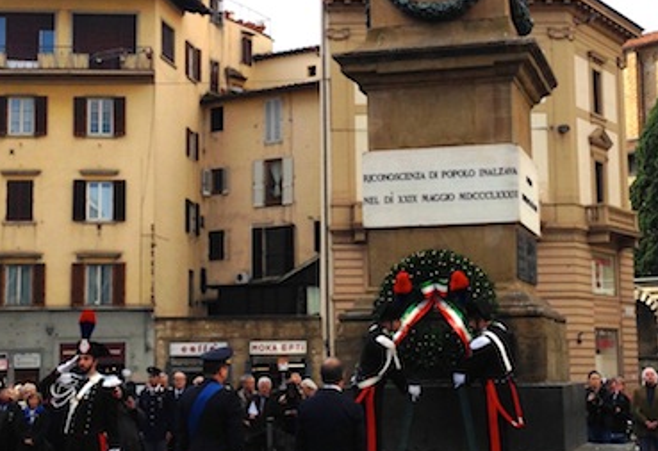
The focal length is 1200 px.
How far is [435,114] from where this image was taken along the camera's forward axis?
11.6 m

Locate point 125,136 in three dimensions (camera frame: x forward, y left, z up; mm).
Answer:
(41301, 6966, 3055)

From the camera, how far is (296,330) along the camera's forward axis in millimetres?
40018

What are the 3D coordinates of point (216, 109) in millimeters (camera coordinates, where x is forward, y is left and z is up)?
(46328, 4322, 4462)

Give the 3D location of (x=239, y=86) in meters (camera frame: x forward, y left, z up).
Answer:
(50.18, 3.72, 5.80)

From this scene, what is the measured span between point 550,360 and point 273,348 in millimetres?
29301

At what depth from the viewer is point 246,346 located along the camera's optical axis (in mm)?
39828

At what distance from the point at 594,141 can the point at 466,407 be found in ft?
106

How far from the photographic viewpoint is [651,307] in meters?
44.8

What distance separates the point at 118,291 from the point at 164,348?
2.49m

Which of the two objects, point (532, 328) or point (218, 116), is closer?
point (532, 328)

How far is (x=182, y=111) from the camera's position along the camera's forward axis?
44.0 meters

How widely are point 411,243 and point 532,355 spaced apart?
5.18 ft

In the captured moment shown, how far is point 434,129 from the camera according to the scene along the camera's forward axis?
38.0 ft

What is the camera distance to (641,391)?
1730 centimetres

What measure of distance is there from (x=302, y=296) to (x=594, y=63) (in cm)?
1326

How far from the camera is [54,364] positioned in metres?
39.7

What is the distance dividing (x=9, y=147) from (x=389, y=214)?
3189 cm

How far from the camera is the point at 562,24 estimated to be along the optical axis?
4028cm

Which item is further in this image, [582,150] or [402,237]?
[582,150]

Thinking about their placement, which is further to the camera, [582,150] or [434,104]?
[582,150]
